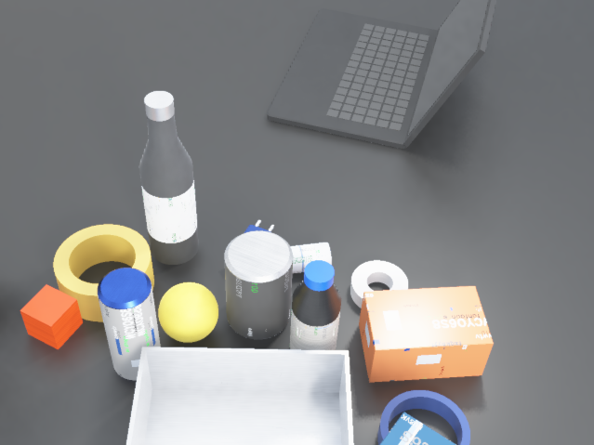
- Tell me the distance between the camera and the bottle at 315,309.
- Approx. 811 mm.
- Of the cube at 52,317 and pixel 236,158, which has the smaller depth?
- The cube at 52,317.
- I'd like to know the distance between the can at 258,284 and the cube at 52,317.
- Approx. 232 mm.
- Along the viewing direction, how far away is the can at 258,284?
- Approx. 840 mm.
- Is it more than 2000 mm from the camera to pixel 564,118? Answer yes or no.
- No.
